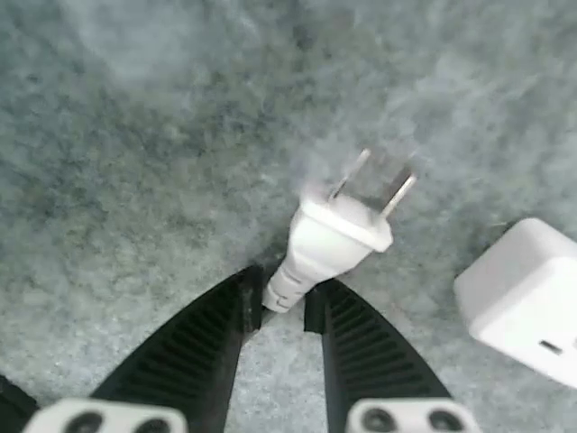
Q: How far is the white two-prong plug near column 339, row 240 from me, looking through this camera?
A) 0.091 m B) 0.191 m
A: A
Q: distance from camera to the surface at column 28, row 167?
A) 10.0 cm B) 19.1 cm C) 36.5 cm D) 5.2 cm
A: A
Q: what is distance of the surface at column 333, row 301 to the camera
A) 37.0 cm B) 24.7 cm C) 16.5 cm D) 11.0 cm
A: D
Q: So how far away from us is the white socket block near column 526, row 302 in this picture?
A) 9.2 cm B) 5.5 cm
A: A
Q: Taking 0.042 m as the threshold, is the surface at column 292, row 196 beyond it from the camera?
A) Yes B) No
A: A
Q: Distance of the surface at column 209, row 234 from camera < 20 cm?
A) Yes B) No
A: A
